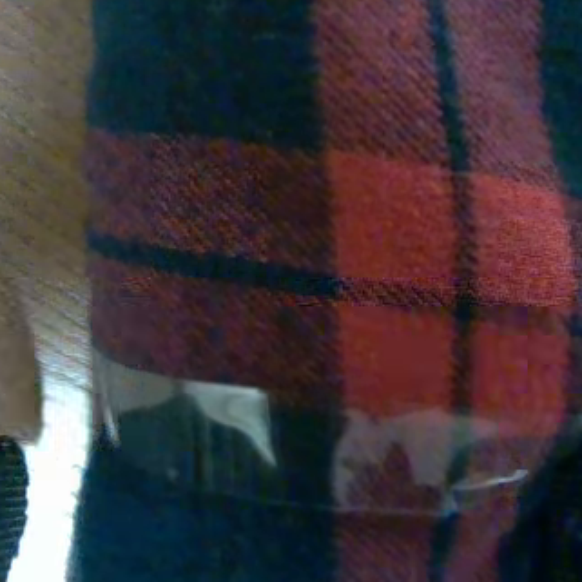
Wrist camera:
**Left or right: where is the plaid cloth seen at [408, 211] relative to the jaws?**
right

